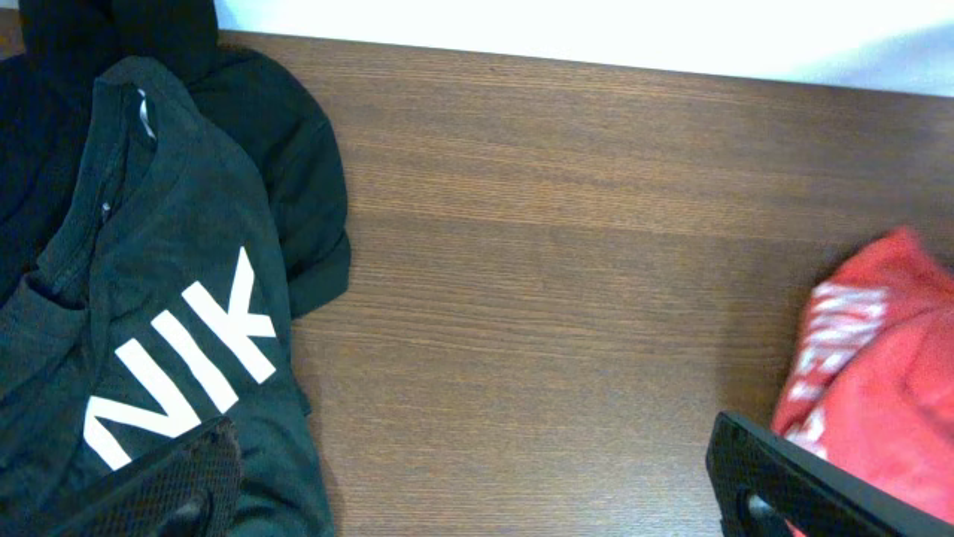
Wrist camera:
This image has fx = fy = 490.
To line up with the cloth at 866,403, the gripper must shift right.
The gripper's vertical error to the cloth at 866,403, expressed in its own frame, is 6.4 inches down.
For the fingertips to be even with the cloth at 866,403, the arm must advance 7.6 inches.
